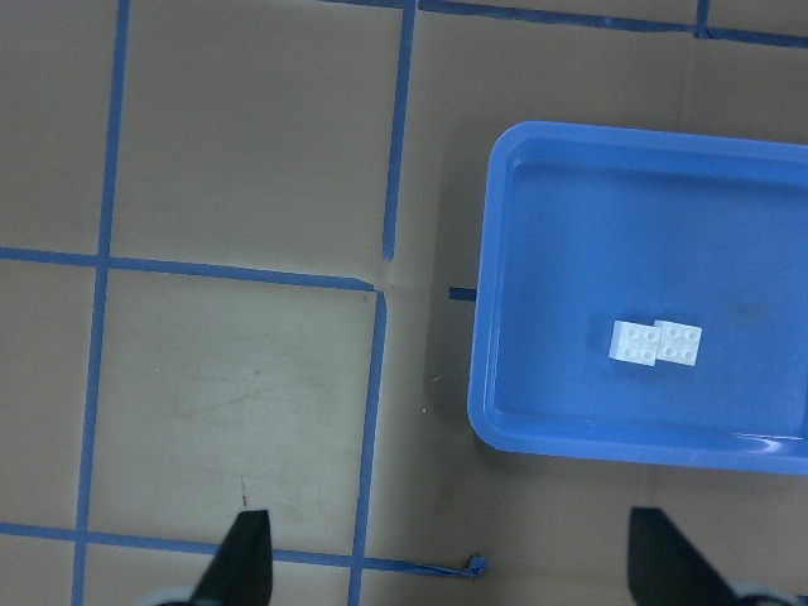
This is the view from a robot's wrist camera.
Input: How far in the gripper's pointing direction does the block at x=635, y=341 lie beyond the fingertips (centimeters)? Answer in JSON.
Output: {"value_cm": 32.0}
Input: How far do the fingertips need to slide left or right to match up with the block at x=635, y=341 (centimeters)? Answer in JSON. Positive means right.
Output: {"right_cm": 17.5}
